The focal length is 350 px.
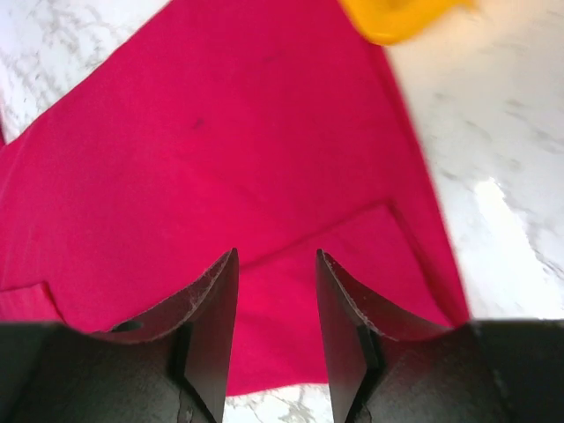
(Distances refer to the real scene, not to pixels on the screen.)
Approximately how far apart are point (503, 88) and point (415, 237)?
0.100 metres

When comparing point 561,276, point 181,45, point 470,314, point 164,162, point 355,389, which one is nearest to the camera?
point 355,389

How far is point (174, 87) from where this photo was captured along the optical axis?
293mm

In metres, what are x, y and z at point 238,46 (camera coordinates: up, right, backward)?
(0.127, -0.032, -0.262)

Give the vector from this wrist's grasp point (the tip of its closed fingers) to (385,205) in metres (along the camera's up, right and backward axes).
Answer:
(0.025, 0.072, -0.081)

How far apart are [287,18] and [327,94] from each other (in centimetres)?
6.2

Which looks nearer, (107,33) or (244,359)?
(244,359)

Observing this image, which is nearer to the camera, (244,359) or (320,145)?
(320,145)

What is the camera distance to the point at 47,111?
37.3cm

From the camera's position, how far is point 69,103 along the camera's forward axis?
0.356 m

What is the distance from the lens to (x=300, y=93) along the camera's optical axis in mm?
246

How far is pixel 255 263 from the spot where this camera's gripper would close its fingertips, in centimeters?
13.5

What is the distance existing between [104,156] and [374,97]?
26.7cm

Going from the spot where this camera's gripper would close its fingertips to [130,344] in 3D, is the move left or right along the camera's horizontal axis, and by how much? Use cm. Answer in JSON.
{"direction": "left", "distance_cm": 1.8}

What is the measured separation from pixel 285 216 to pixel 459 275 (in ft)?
0.407

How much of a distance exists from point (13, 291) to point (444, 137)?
537 mm

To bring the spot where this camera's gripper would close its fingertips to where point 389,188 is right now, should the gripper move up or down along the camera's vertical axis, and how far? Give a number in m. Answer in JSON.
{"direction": "up", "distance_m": 0.037}

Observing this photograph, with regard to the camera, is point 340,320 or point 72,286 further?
point 72,286

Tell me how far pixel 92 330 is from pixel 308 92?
0.354 m

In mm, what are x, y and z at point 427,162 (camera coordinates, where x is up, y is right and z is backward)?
(31, 93, -216)

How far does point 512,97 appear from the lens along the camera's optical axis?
7.56 inches

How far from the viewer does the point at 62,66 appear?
35.8 cm

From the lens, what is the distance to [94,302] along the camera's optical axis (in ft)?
1.258

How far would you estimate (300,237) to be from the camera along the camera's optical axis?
10.23 inches

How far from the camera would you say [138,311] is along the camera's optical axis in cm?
35.3

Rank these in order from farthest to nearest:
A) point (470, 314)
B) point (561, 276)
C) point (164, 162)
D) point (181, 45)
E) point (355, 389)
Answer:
point (164, 162) → point (181, 45) → point (470, 314) → point (561, 276) → point (355, 389)

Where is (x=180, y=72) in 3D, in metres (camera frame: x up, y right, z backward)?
(0.118, -0.084, -0.289)
